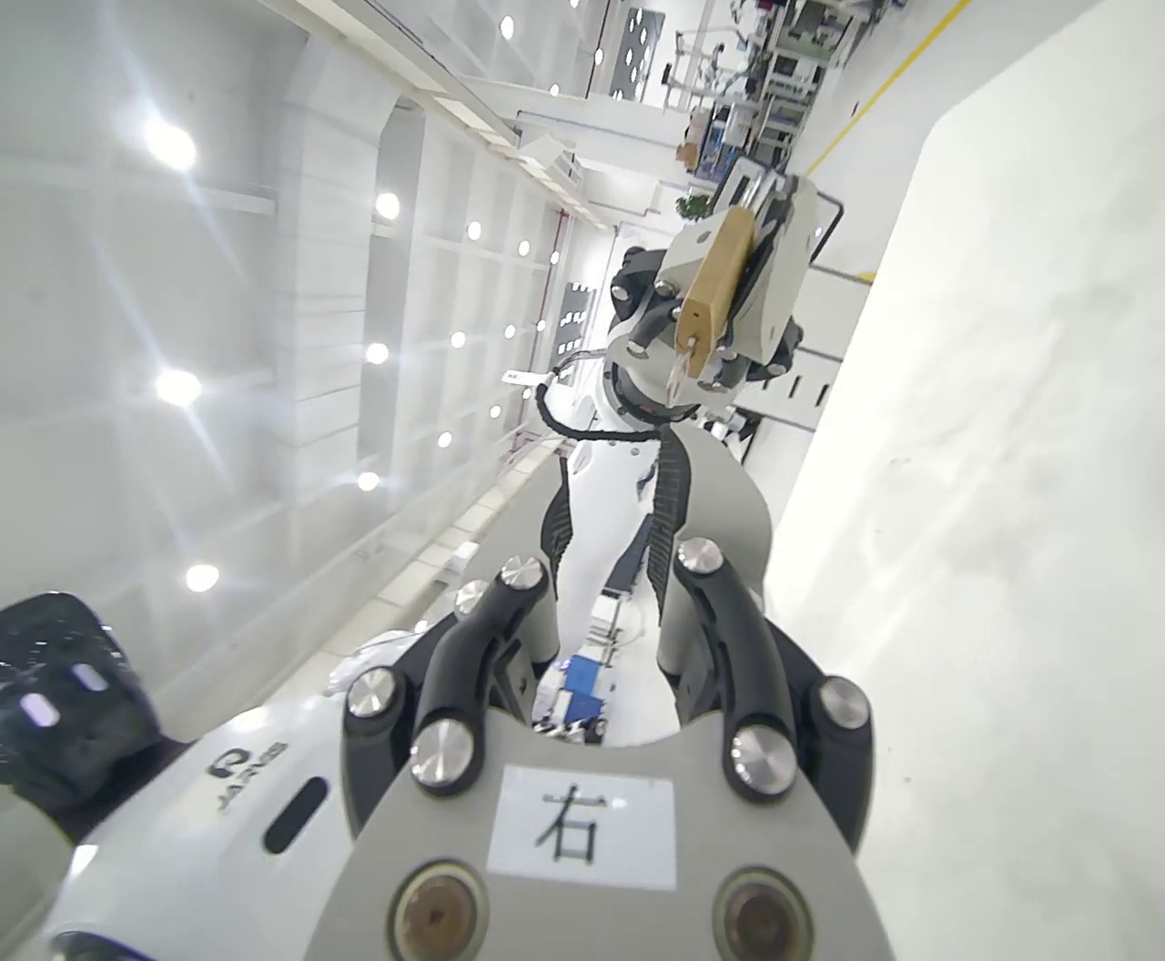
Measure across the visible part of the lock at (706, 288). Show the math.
Actual size ≈ 1.4 cm
Endpoints: (691, 283), (732, 297)
Size in pixels = √((732 - 691)² + (297 - 283)²) = 43 px
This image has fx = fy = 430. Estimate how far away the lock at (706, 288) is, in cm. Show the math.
Distance = focal length × actual size / size in pixels = 430 × 1.4 / 43 = 14.0 cm
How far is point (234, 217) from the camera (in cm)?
345.6
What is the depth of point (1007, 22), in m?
1.548
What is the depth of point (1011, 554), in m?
0.239
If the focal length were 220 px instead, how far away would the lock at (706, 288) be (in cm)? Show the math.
Distance = focal length × actual size / size in pixels = 220 × 1.4 / 43 = 7.2 cm
